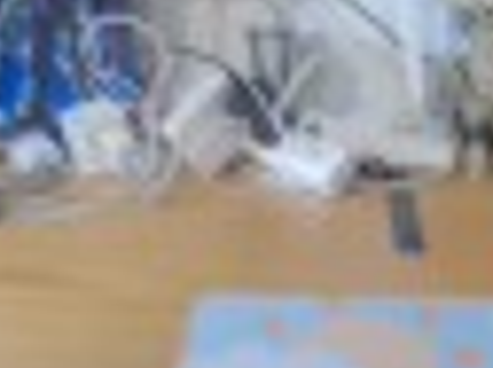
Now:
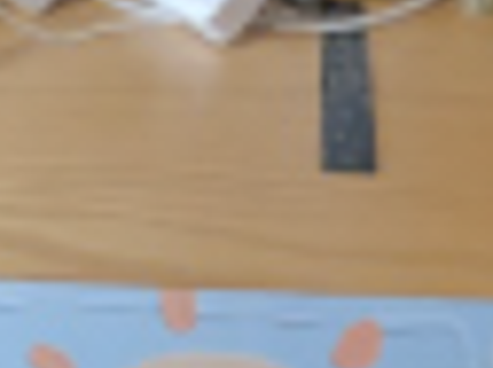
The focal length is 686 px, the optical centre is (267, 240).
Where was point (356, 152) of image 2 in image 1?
[413, 244]
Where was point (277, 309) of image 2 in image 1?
[383, 303]
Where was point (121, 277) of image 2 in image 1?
[299, 293]
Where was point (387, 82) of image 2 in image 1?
[426, 213]
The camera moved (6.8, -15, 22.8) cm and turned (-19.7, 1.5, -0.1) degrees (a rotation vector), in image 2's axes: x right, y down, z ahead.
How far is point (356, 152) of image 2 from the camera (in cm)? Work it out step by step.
Match in image 1: (413, 244)
Lens distortion: small
With the camera's turn undone = (413, 244) rotated by (19.7, -1.5, 0.1) degrees = (402, 0)
Shift in y = 0 - 152 = -152 px
Pixels from centre = 0 - 240 = -240 px
Depth = (focal length · move down - pixels from centre · move ahead) / shift = (686 · (-15) - (-240) · 22.8) / (-152) = (-10290 - (-5472)) / (-152) = -4818 / (-152) = 31.7 cm
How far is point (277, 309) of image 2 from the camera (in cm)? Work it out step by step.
Match in image 1: (383, 303)
Lens distortion: small
With the camera's turn undone = (383, 303) rotated by (19.7, -1.5, 0.1) degrees = (368, 64)
Shift in y = 64 - 309 = -245 px
Pixels from centre = 64 - 240 = -176 px
Depth = (focal length · move down - pixels from centre · move ahead) / shift = (686 · (-15) - (-176) · 22.8) / (-245) = (-10290 - (-4012.8)) / (-245) = -6277.2 / (-245) = 25.6 cm
